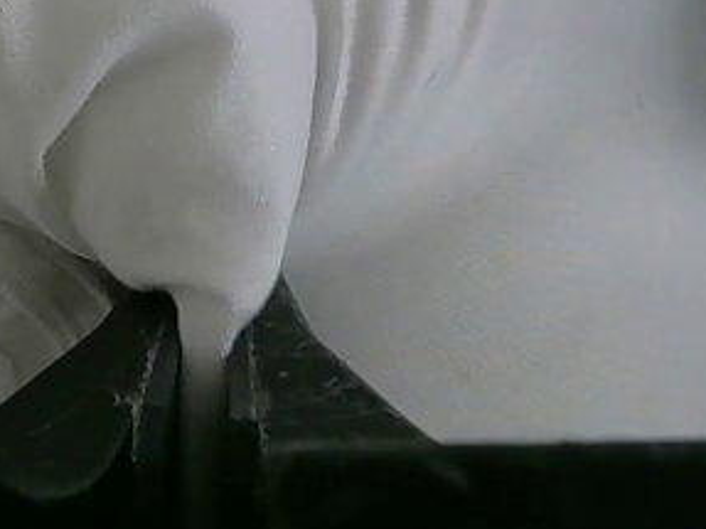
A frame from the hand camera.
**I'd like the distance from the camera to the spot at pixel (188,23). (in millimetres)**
129 millimetres.

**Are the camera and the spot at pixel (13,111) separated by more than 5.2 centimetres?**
Yes.

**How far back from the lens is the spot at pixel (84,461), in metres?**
0.071 metres.

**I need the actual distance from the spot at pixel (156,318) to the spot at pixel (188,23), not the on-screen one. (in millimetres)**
43 millimetres.

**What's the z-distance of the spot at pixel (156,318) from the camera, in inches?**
4.4 inches.

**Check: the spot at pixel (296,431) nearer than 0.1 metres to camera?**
Yes.

